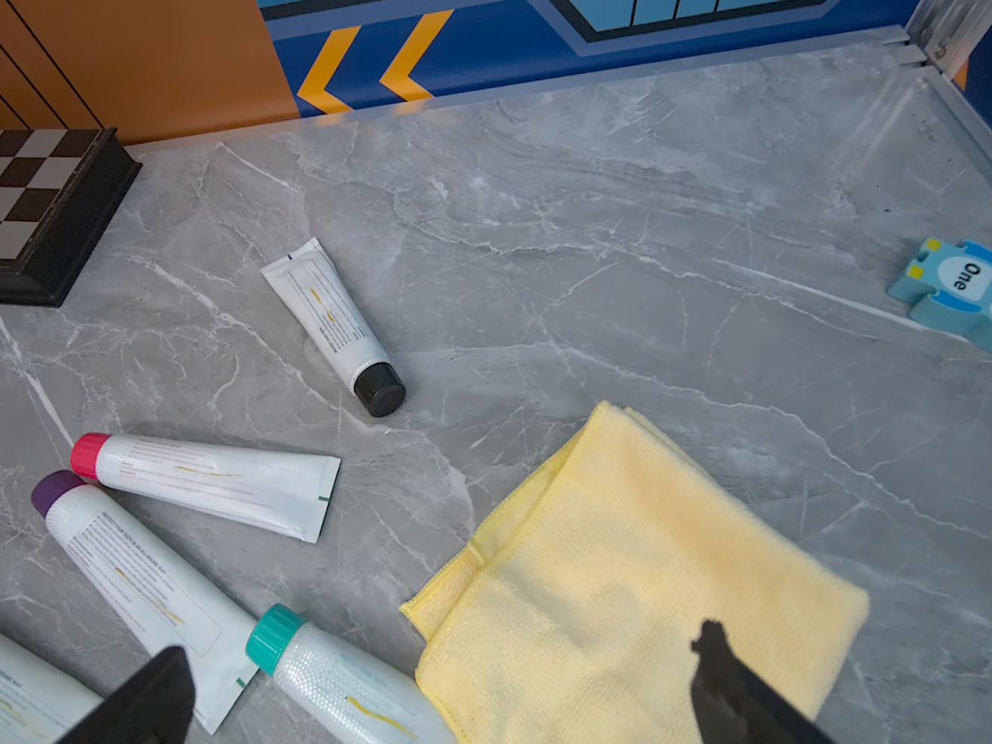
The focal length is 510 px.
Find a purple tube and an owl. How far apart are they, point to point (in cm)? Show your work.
Purple tube: at (143, 576), depth ≈ 28.4 cm
Owl: at (977, 293), depth ≈ 29.6 cm
Gap in the image plane ≈ 50.3 cm
Depth gap = 29.6 - 28.4 = 1.2 cm
Total distance = √(gap in the image plane² + depth gap²) = √(50.3² + 1.2²) = 50.3 cm
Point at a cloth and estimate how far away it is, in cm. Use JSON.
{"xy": [635, 567], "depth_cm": 25.8}
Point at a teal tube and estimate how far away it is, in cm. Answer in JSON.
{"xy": [360, 693], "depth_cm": 23.8}
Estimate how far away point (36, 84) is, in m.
0.485
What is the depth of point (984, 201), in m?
0.347
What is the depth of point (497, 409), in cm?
32.3
